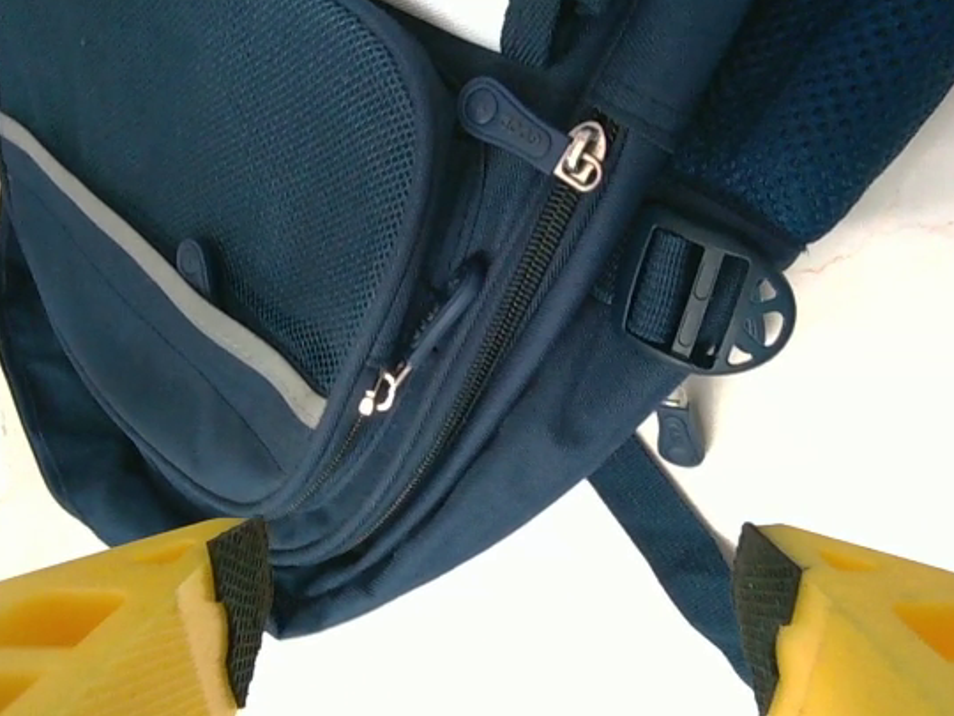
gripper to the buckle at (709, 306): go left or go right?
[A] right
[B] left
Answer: [A] right
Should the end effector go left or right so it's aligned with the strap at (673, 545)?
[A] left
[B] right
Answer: [B] right
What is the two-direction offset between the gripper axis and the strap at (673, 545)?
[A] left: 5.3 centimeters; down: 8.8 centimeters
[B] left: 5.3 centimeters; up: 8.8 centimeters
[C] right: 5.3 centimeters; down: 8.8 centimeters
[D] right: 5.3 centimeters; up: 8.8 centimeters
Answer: [C] right: 5.3 centimeters; down: 8.8 centimeters
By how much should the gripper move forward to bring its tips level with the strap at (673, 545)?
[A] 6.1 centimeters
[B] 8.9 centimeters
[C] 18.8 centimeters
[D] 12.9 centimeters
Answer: [B] 8.9 centimeters
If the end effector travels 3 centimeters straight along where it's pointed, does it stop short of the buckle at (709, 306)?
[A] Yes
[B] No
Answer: [A] Yes
